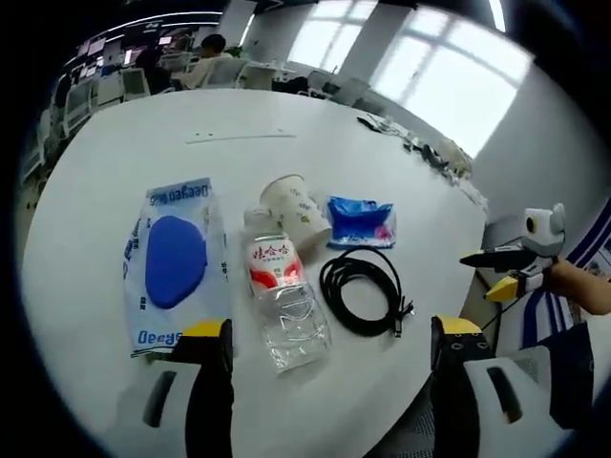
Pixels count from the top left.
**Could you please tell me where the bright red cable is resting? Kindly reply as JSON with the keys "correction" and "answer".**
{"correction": "The cable is black, not bright red.", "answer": "It is resting on the white table."}

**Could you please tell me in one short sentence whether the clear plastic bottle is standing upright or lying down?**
The clear plastic bottle is lying down on its side.

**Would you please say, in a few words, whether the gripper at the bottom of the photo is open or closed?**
It is open.

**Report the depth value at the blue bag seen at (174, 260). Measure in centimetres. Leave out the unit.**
16.7

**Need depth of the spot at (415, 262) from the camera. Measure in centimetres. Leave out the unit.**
33.8

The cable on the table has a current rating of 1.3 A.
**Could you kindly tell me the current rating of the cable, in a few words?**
1.3 A

